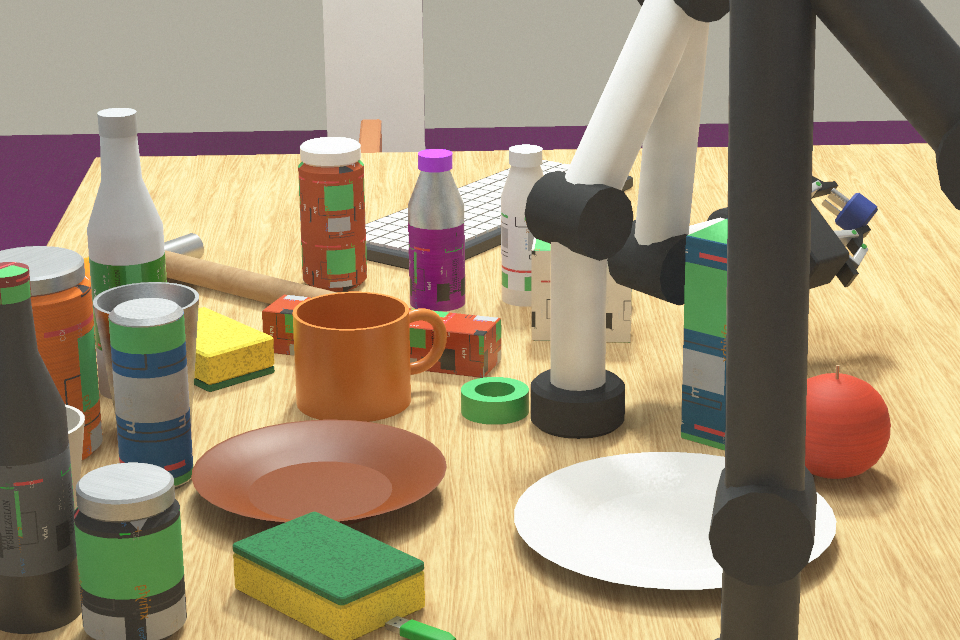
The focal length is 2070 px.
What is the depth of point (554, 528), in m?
1.41
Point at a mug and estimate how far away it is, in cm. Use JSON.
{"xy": [358, 357], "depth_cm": 160.0}
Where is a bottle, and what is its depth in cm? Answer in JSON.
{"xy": [436, 236], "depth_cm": 179.2}
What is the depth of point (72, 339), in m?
1.51
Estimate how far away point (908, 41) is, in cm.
103.6
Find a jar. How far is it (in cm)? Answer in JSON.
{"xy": [129, 553], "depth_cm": 125.2}
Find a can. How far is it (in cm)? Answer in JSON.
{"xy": [152, 385], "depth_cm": 146.5}
